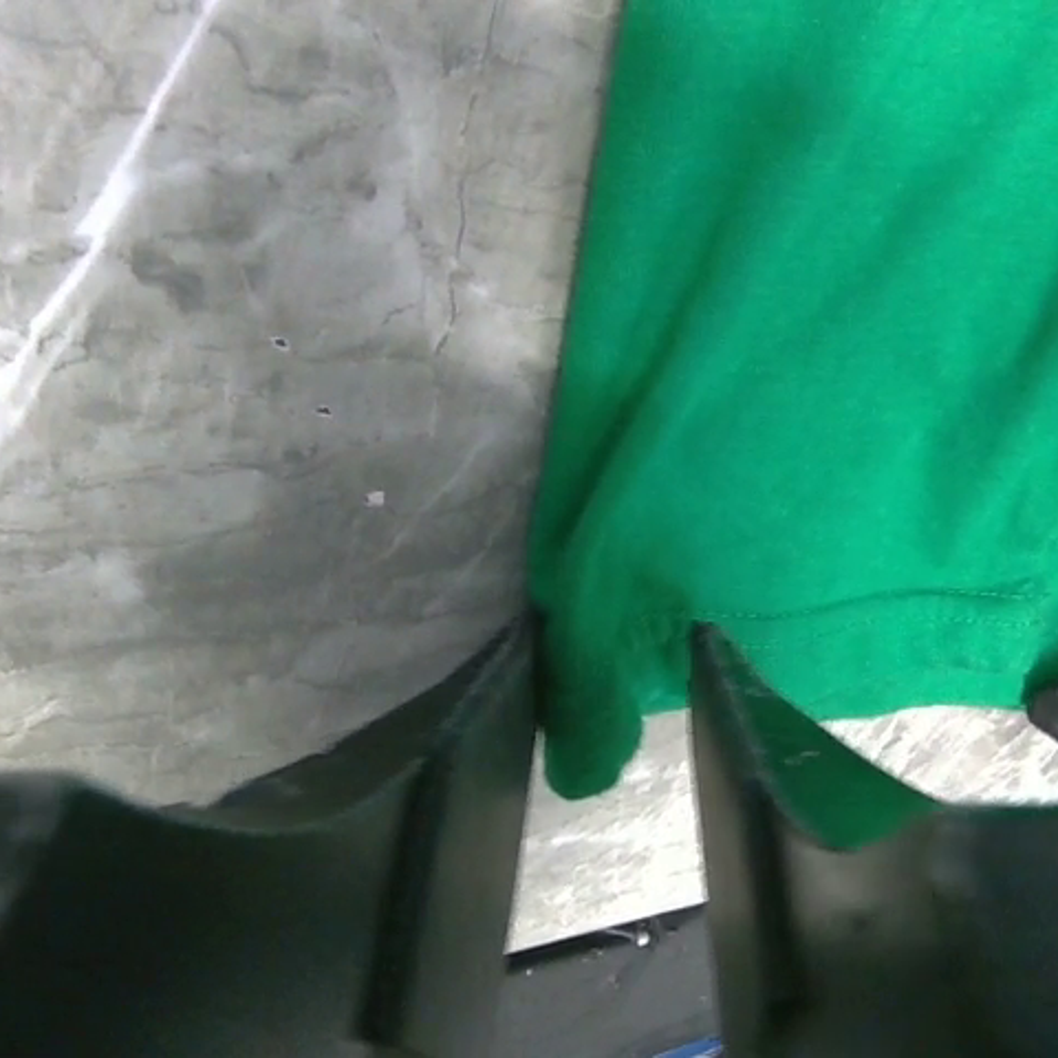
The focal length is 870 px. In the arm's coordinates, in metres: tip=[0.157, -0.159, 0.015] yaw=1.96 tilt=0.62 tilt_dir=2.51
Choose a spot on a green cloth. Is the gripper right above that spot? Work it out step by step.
Green cloth: pixel (937, 270)
Going straight down, the gripper lands at: (604, 627)
Error right in the image ≈ 0.068 m
Error up in the image ≈ 0.053 m
Image right, in the arm's axes = (cos(yaw), sin(yaw)) = (cos(1.96), sin(1.96)) = (-0.379, 0.925)
Image up, in the arm's axes = (-sin(yaw), cos(yaw)) = (-0.925, -0.379)
Move = error right * image right + error up * image up = 0.068 * (-0.379, 0.925) + 0.053 * (-0.925, -0.379) = (-0.075, 0.043) m
Goal = tip + move = (0.157, -0.159) + (-0.075, 0.043) = (0.082, -0.116) m
Length of the move = sqrt((-0.075)^2 + 0.043^2) = 0.086 m
Lined up (within 0.02 m)? 0.086 >= 0.02, so no
